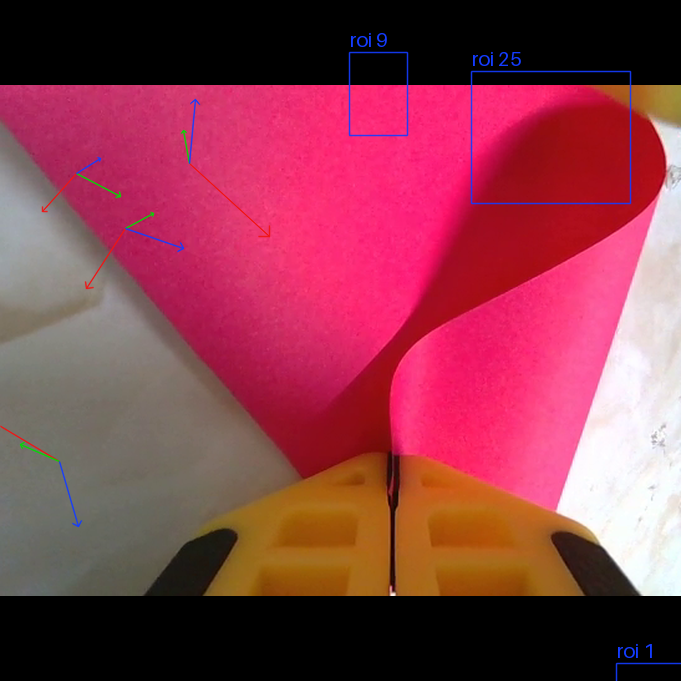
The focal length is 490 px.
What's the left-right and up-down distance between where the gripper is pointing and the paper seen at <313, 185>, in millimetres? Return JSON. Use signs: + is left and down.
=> {"left_mm": 13, "down_mm": -55}
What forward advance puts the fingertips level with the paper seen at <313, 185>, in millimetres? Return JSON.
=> {"estimate_mm": 7}
